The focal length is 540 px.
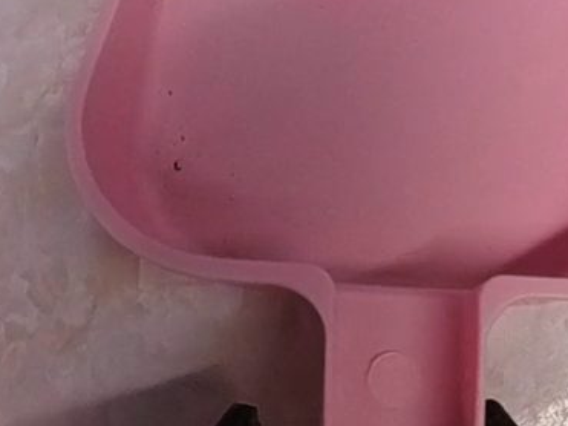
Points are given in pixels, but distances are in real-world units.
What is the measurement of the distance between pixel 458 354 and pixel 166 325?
6.7 cm

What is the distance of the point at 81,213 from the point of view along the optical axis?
0.424 feet

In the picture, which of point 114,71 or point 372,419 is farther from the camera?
point 114,71

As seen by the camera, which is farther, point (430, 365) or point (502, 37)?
point (502, 37)

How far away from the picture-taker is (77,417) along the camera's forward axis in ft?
0.387

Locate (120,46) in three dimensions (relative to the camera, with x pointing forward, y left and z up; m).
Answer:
(0.135, 0.044, 0.043)

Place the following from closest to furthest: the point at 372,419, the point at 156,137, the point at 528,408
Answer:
the point at 372,419, the point at 528,408, the point at 156,137

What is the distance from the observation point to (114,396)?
119 mm

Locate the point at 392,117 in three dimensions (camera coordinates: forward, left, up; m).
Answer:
(0.127, -0.026, 0.023)

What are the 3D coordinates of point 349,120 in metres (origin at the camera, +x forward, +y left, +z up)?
(0.128, -0.016, 0.022)

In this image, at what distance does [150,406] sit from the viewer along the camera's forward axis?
0.117 m

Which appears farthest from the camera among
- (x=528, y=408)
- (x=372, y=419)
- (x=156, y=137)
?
(x=156, y=137)

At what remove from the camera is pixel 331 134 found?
12.7 centimetres

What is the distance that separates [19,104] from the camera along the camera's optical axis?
0.138m

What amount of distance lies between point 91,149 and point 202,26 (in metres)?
0.044

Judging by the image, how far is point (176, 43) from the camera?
0.137 m

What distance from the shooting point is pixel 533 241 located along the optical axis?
0.117 metres

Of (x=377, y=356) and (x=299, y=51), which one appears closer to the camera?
(x=377, y=356)

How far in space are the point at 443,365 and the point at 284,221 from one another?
0.177 feet

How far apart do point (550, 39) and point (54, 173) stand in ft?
0.450

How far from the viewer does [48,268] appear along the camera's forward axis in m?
0.127

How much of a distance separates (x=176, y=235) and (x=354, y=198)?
1.67 inches

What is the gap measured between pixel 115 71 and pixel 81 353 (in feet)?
0.231
